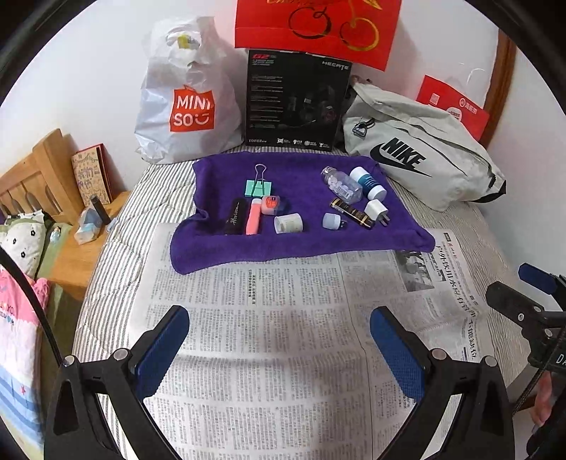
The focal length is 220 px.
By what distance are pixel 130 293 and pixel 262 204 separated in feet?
0.75

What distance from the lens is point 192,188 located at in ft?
1.21

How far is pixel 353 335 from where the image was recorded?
0.23 m

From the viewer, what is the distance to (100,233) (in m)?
0.50

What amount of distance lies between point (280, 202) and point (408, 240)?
21.0 centimetres

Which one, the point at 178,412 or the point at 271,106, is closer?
the point at 178,412

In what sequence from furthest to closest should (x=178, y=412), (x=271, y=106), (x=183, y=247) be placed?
(x=271, y=106) → (x=183, y=247) → (x=178, y=412)

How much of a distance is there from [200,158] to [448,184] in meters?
0.54

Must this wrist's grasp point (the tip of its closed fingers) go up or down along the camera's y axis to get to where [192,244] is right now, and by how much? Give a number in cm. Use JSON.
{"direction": "up", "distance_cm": 3.6}

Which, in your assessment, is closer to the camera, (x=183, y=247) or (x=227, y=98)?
(x=183, y=247)

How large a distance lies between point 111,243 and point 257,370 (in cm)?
29.5

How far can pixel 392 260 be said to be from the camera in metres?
0.30

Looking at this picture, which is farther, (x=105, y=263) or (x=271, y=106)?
(x=271, y=106)

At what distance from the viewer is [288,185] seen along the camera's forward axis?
0.38 metres

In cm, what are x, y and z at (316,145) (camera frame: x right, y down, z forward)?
(8.8, -24.1, 47.7)

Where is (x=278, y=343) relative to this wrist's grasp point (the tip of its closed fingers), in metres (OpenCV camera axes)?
(-0.001, 0.070, 0.086)

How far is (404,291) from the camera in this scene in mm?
269

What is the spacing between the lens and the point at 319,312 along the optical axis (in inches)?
9.69

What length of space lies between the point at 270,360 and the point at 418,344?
0.549 feet

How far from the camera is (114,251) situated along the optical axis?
269 mm

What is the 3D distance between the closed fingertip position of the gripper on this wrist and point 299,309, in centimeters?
12.6

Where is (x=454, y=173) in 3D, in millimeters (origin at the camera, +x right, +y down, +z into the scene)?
(353, -145, 316)

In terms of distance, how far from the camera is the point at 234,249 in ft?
0.87

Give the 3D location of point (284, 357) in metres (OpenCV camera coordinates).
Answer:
(0.005, 0.116, 0.205)

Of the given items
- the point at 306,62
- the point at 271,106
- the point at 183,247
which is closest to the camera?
the point at 183,247

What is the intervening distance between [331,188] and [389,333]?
321 millimetres

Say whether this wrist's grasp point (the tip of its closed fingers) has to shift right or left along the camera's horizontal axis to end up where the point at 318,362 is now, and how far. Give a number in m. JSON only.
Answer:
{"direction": "right", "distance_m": 0.041}
